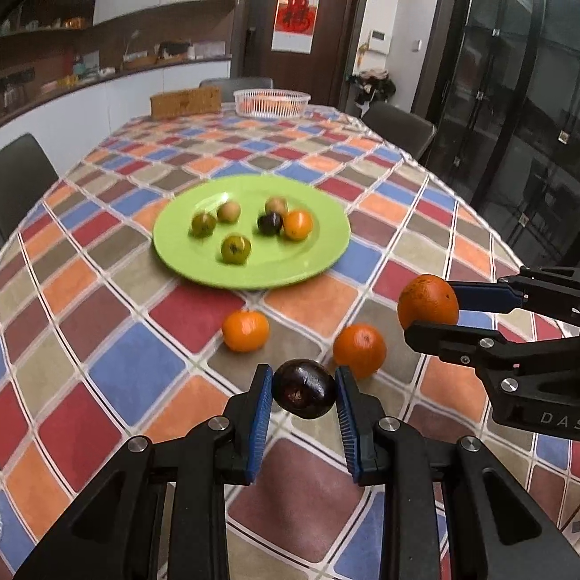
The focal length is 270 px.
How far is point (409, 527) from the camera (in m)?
0.039
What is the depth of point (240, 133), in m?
0.573
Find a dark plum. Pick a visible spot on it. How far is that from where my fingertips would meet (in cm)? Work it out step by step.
Where the fingertips would meet: at (302, 374), depth ~ 13.1 cm
Dark plum: at (302, 387), depth ~ 10.9 cm
Ahead = object depth - fingertip depth = 10.9 - 13.1 = -2.2 cm
Right of the fingertips ~ 0.0 cm
Down from the fingertips ~ 0.0 cm
Distance = sqrt(ahead**2 + right**2 + down**2) = sqrt((-2.2)**2 + 0.0**2 + 0.0**2) = 2.2 cm
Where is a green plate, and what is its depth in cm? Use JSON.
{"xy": [278, 260], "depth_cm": 26.7}
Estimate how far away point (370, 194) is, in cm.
41.0
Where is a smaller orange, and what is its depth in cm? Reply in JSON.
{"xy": [359, 345], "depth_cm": 18.2}
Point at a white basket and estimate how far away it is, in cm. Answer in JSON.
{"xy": [265, 103], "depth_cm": 70.2}
